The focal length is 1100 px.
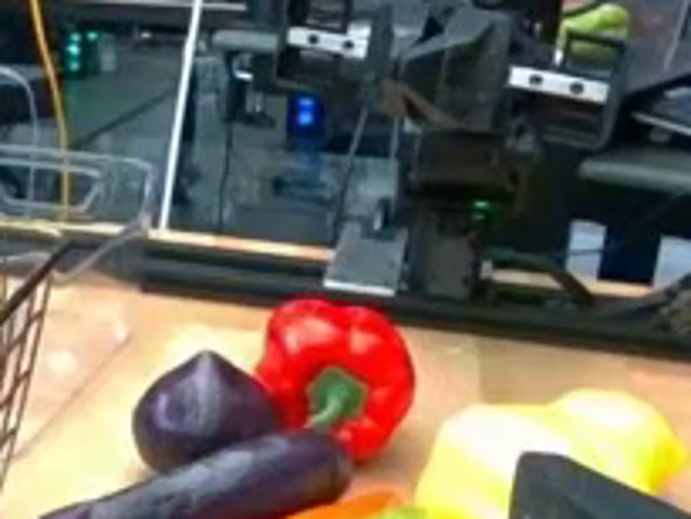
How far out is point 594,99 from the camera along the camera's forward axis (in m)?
0.599

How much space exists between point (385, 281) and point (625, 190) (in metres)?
0.367

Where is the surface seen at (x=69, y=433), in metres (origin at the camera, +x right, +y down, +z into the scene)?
(-0.138, 0.087, 0.530)

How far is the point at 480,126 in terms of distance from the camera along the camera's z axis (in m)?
0.590

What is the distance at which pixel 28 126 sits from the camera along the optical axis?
222.6 cm

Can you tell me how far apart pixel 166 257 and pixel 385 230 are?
191mm

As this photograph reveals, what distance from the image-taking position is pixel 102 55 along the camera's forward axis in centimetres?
362.0

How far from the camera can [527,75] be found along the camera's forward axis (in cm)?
61.2

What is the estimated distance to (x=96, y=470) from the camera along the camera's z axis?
0.498 m

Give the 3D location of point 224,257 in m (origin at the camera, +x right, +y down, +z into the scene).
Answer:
(-0.093, -0.001, 0.818)

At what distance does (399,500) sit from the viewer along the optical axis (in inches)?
19.90

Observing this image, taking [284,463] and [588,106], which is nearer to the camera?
[284,463]

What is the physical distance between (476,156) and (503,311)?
110mm

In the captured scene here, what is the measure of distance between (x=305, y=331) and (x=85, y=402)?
12.5cm

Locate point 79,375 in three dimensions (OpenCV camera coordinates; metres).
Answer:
(-0.148, 0.064, 0.589)

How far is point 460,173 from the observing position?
733mm

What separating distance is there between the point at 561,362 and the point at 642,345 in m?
0.066

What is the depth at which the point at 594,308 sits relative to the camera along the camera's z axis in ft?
2.564

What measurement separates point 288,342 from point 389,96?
0.452 ft
